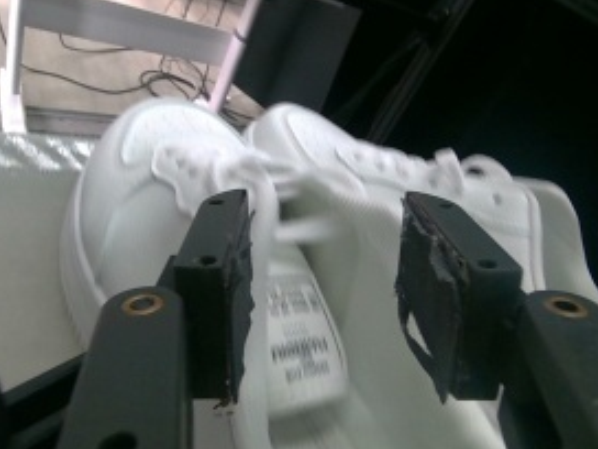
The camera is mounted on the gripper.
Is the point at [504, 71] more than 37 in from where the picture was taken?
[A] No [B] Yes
B
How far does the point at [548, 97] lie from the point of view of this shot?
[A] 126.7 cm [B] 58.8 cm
A
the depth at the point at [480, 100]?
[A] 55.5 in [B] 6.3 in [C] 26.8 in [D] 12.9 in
A
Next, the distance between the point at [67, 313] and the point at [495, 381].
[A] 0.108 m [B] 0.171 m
B
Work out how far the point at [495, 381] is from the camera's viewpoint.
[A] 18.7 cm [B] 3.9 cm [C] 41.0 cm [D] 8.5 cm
D
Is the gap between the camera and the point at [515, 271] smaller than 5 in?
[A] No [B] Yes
B
